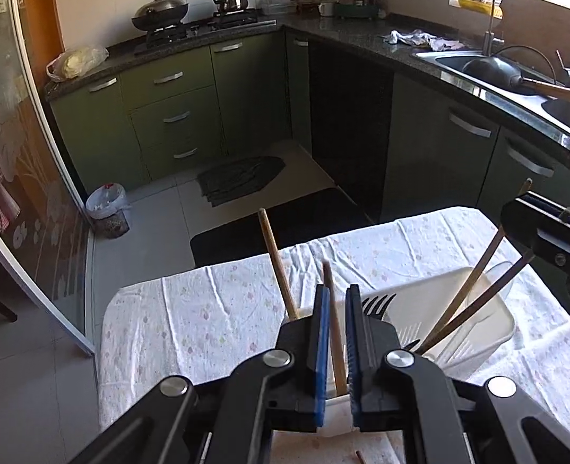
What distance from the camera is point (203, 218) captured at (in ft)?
5.376

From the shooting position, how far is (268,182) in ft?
5.873

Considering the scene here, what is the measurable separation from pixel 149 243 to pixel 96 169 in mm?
527

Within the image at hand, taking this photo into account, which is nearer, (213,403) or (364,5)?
(213,403)

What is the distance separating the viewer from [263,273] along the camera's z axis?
1.404 feet

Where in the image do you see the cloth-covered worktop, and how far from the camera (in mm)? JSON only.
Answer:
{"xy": [211, 319], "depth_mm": 386}

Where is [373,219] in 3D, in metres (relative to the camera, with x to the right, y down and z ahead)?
(0.380, -0.052, 1.374)

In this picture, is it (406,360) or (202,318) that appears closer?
(406,360)

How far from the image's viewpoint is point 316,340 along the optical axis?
0.294 feet

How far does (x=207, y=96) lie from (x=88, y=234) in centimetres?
97.7

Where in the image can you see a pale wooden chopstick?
[333,319]

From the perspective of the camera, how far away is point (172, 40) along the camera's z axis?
56.41 inches

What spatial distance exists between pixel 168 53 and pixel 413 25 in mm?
1201

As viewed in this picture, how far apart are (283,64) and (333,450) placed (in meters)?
1.762

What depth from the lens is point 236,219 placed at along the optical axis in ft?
5.254

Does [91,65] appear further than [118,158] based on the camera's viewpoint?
No

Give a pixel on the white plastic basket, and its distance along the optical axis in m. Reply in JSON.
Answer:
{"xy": [471, 330], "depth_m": 0.193}

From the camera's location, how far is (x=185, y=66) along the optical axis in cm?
142.8

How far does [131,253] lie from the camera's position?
1516 mm

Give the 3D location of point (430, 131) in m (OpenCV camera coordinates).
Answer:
(0.403, -0.282, 0.820)
